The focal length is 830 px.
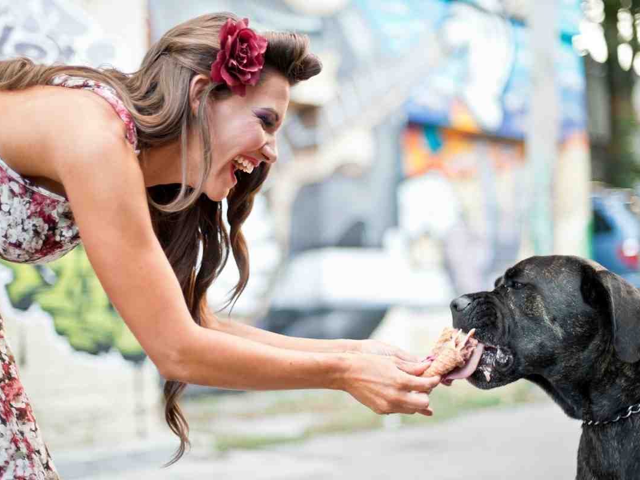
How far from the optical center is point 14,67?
2440 mm

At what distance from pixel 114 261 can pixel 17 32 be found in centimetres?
510

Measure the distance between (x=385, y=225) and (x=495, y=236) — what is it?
8.83 ft

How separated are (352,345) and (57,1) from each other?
16.5 feet

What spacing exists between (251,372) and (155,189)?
0.89 metres

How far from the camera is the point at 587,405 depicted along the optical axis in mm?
3098

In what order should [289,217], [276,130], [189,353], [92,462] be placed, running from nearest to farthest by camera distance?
[189,353], [276,130], [92,462], [289,217]

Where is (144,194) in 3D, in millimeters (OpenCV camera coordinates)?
(-468, -122, 2212)

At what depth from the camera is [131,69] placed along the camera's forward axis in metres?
7.18

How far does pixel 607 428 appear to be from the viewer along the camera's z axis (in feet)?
9.76

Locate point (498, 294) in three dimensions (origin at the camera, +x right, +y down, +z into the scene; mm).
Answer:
(703, 216, 3273)

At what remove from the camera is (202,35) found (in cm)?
255

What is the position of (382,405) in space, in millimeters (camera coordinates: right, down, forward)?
(189, 501, 2514)

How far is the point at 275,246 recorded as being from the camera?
965 cm

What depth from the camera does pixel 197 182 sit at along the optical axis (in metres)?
2.53

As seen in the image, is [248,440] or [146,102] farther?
[248,440]

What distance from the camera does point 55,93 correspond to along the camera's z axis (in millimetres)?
2243

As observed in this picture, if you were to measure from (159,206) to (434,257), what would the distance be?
9108 millimetres

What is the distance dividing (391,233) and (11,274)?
5.31 metres

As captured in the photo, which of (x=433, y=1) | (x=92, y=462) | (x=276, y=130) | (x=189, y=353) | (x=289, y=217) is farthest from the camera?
(x=433, y=1)

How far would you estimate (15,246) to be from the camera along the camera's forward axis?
2344 mm

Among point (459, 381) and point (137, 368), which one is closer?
point (137, 368)

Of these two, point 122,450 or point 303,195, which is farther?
point 303,195
